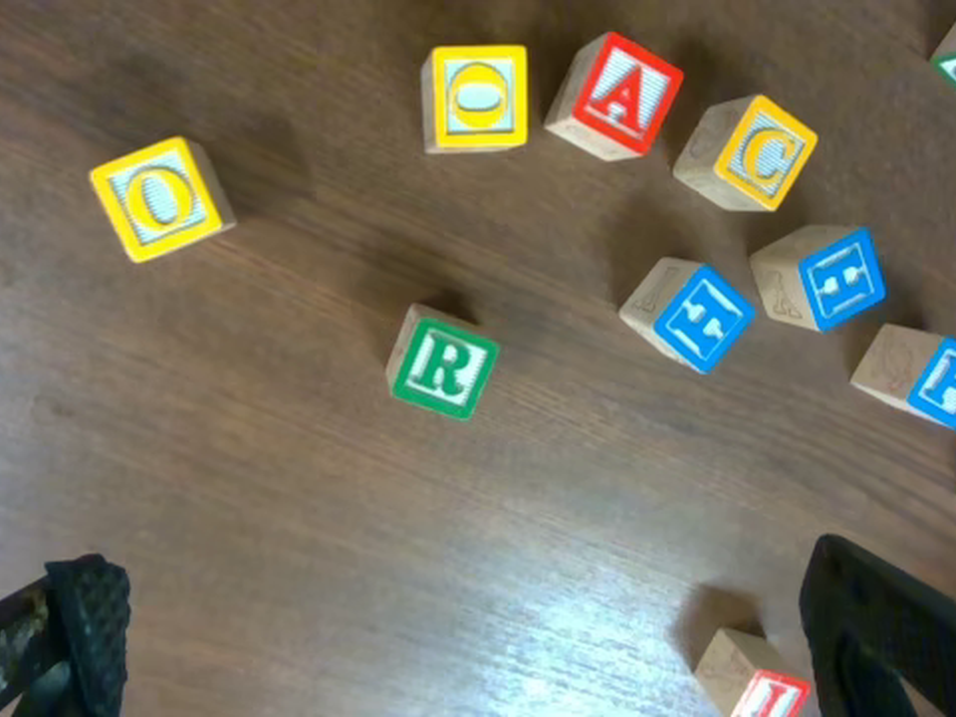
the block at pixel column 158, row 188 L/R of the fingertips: left
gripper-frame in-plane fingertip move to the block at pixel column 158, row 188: left: 8.7 centimeters, up: 3.2 centimeters
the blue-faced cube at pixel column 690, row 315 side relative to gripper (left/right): right
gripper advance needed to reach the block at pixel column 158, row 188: 13.0 centimeters
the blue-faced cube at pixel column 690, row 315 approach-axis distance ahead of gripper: 14.7 centimeters
